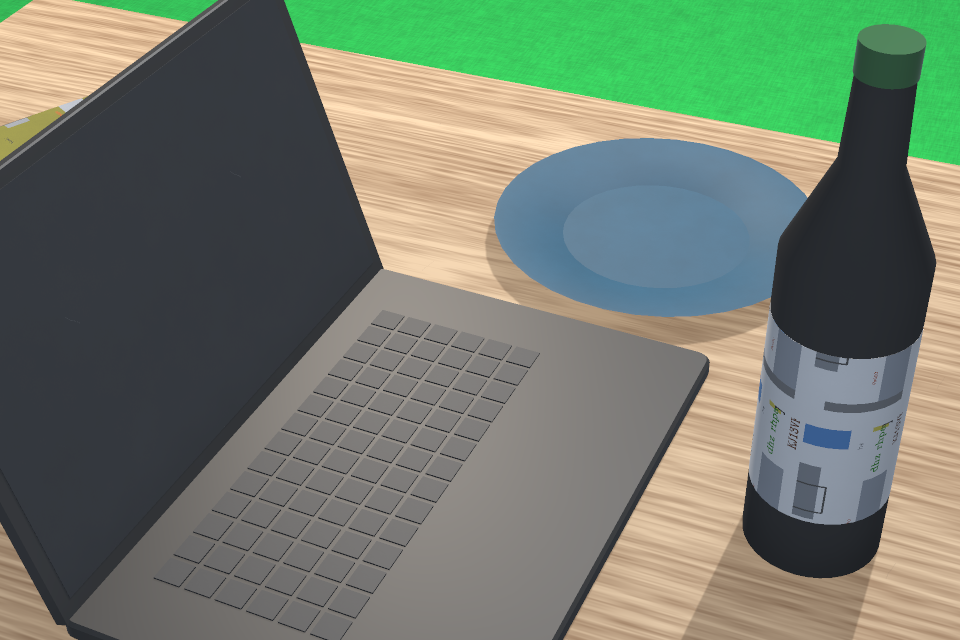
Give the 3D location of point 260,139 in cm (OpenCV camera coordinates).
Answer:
(-13.3, -10.9, 95.7)

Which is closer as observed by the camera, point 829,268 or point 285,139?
point 829,268

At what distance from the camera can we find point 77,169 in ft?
2.707

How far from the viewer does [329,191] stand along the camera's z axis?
1.018 metres

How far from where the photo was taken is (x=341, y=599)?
82.4 centimetres

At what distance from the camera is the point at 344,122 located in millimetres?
1253

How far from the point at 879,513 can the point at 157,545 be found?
38.8cm

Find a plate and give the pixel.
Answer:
(649,226)

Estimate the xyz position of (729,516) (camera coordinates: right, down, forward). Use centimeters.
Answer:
(14.1, 11.1, 89.1)

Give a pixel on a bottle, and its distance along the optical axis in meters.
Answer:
(844, 332), 0.755 meters

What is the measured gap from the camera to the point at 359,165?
120.0 centimetres

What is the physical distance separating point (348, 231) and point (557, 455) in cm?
22.4

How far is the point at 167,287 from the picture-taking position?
0.883 m

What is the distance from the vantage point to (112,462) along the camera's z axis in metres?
0.843

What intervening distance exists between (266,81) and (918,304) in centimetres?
42.1

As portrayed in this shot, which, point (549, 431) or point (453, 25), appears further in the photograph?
point (453, 25)

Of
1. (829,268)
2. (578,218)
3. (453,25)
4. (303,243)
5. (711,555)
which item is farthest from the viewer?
(453,25)

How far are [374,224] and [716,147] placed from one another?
0.266 meters

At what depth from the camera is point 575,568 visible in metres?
0.842
